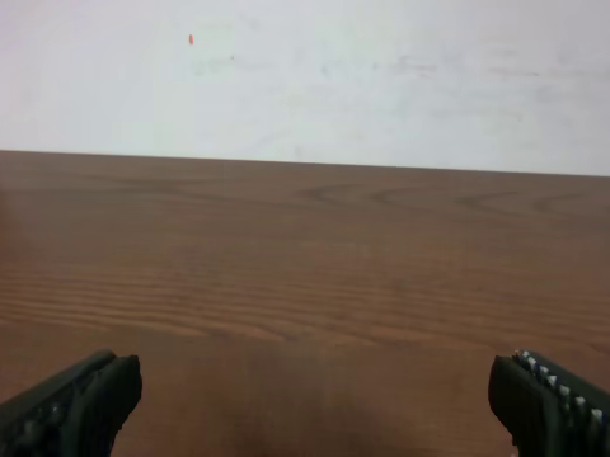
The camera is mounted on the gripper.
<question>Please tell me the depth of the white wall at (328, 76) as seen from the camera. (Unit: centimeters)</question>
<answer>55.3 cm or so.</answer>
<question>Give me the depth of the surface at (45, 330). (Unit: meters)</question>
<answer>0.329 m or so.</answer>
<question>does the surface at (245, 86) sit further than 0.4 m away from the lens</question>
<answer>yes</answer>
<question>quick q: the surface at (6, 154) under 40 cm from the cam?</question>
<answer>no</answer>
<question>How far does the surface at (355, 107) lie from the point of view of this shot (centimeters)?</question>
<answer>57.1 cm from the camera.</answer>
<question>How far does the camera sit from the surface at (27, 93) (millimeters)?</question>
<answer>About 598 mm.</answer>
